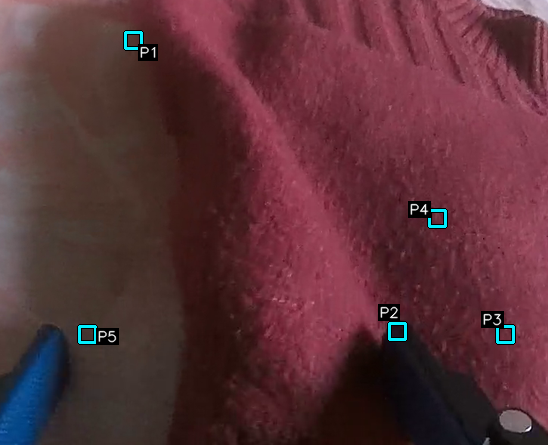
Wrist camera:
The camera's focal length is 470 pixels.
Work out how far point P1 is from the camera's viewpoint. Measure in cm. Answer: 17.5 cm
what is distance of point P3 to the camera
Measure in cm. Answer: 12.7 cm
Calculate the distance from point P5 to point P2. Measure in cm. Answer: 8.1 cm
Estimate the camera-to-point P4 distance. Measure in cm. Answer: 14.3 cm
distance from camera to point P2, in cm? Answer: 10.8 cm
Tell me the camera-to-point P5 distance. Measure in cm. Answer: 11.8 cm
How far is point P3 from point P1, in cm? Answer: 17.5 cm
